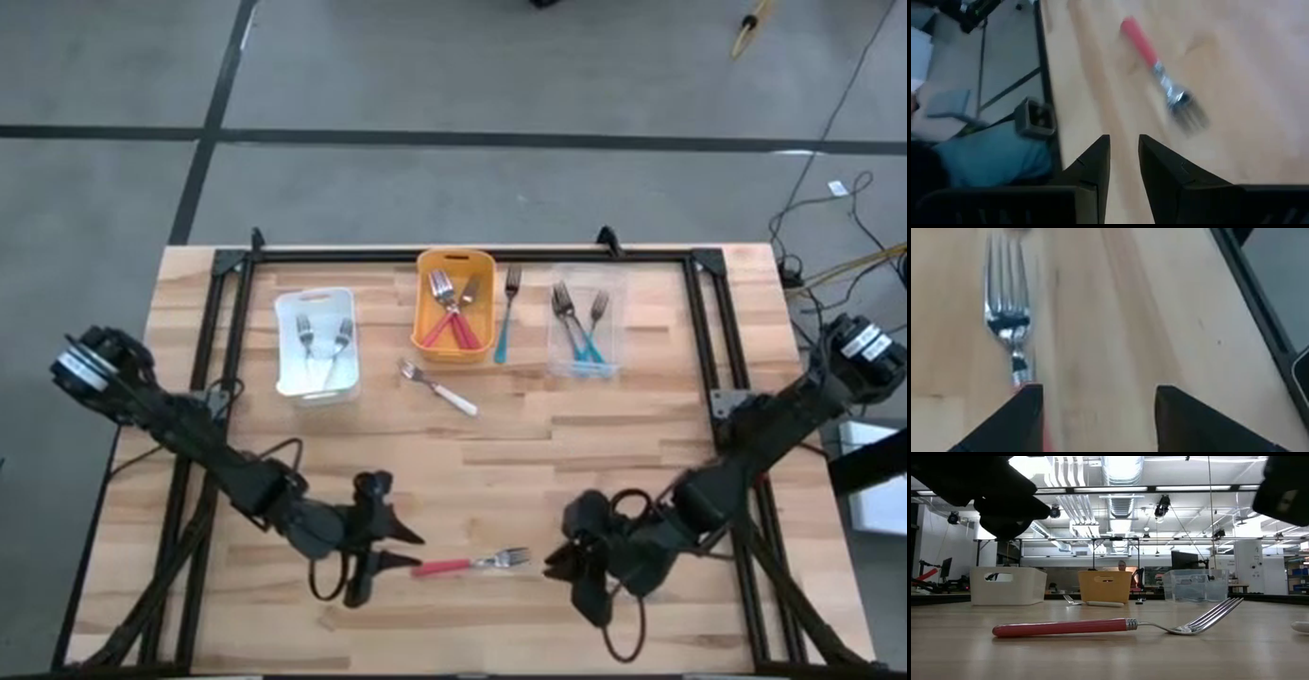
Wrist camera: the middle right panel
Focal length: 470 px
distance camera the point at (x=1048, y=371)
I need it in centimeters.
I'd say 24.2 centimeters.
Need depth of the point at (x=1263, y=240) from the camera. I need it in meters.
Its depth is about 1.977 meters.
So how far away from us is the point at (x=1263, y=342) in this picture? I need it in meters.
0.308 meters or so.
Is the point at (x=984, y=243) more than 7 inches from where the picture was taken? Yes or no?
yes
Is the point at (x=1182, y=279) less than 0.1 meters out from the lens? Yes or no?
no
